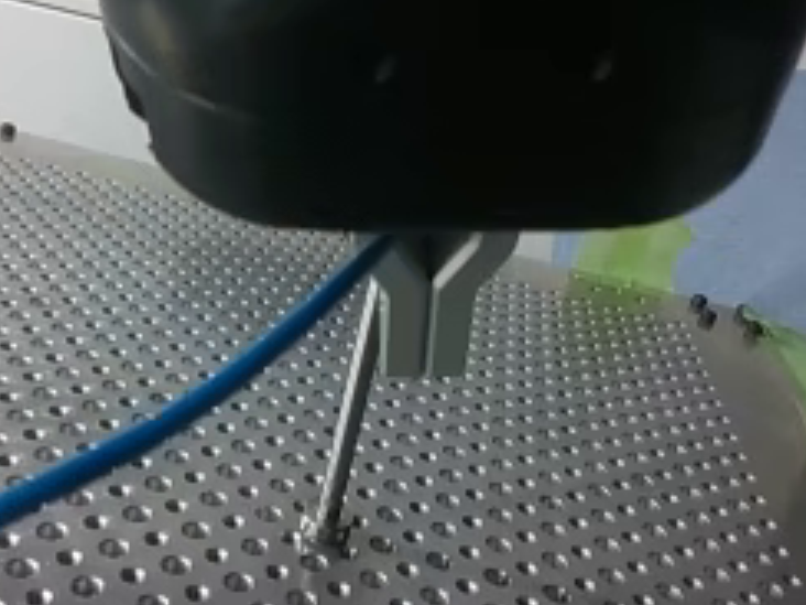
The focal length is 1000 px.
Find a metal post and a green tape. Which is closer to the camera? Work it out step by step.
Metal post: at (325, 530), depth ≈ 33.3 cm
Green tape: at (632, 256), depth ≈ 70.6 cm
Comparison: 33.3 < 70.6
Closer: metal post
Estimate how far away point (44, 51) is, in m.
1.165
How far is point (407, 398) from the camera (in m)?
0.451
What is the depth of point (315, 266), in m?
0.591
